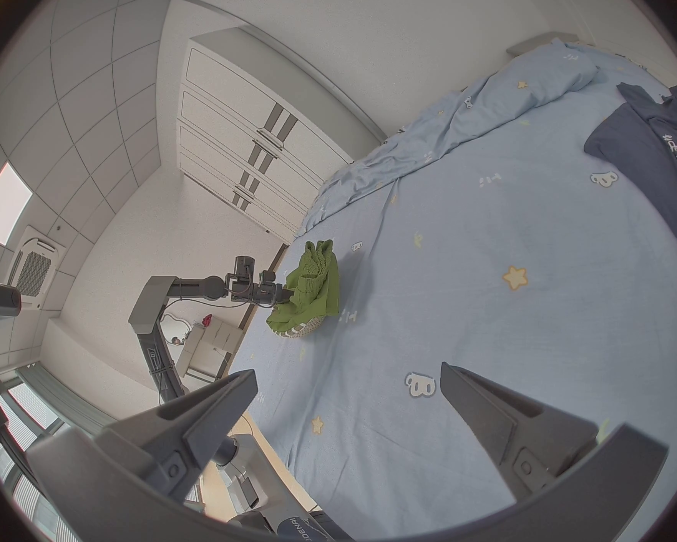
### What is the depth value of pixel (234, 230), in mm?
3135 millimetres

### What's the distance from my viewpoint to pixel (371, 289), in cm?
44.7 centimetres

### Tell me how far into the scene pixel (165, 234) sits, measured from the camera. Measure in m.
2.623 metres

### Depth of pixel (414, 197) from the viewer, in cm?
51.9 centimetres

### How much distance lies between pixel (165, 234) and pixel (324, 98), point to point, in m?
3.147 metres

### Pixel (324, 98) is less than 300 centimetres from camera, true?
Yes

